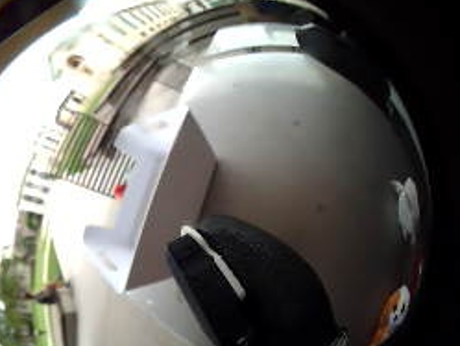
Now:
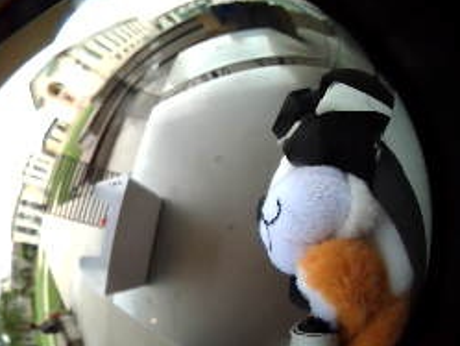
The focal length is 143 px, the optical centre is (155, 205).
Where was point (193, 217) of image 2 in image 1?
[269, 188]
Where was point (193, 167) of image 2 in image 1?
[263, 128]
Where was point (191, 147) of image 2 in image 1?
[256, 107]
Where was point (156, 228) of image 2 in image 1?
[210, 200]
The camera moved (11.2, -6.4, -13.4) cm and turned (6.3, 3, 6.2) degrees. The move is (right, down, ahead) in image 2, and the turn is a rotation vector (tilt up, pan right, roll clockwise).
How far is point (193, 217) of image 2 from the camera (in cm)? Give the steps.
In image 1: (269, 188)
Lens distortion: too large to triangulate
Depth ≈ 39.2 cm
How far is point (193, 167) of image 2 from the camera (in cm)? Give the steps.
In image 1: (263, 128)
Lens distortion: too large to triangulate
Depth ≈ 44.3 cm
